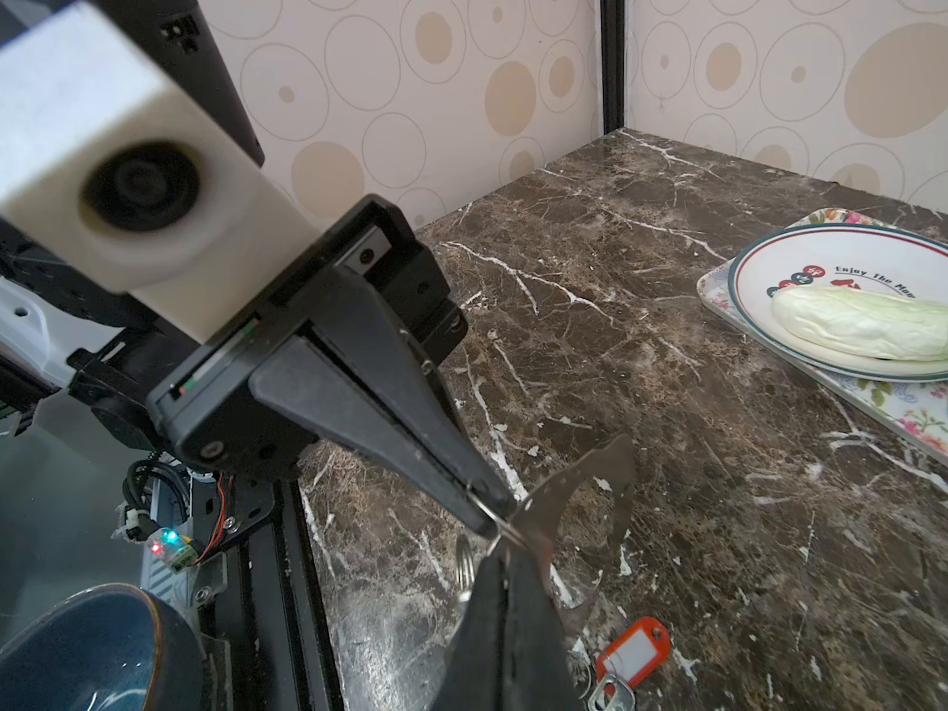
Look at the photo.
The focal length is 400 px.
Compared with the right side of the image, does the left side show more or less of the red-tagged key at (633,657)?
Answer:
less
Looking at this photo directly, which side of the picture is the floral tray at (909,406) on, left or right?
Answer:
right
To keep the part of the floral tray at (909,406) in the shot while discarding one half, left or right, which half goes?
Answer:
left
